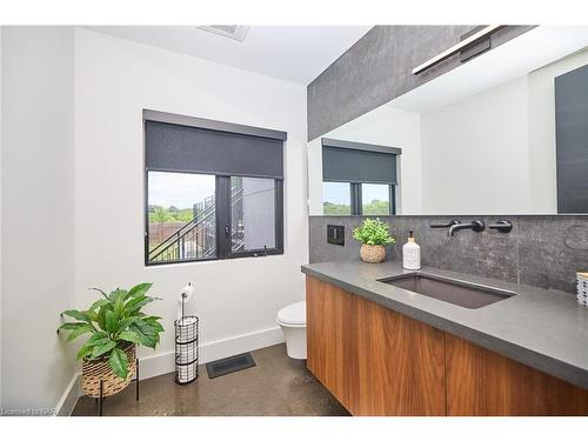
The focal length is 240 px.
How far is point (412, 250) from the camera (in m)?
1.476
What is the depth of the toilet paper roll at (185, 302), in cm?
191.3
